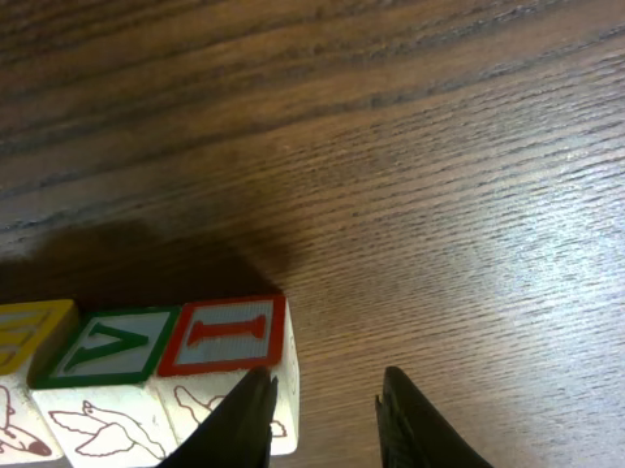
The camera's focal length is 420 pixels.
- If you measured from the camera, would the spot at pixel (x=429, y=109) or the spot at pixel (x=521, y=423) be closer?
A: the spot at pixel (x=521, y=423) B: the spot at pixel (x=429, y=109)
- B
- Estimate the true distance between the spot at pixel (x=117, y=243) and the spot at pixel (x=521, y=423).
A: 14.3 cm B: 28.4 cm
- A
- Estimate depth: the spot at pixel (x=61, y=77).
A: 9.4 cm B: 4.4 cm C: 20.3 cm D: 43.8 cm
- A
- depth from camera for the spot at pixel (x=44, y=346)
A: 5.9 cm B: 10.6 cm
- B
- Estimate how far from the lens the spot at pixel (x=317, y=202) is.
A: 10.7 cm B: 16.6 cm
- A
- does the camera sit more than 20 cm from the spot at pixel (x=241, y=77)
A: No B: Yes
- A
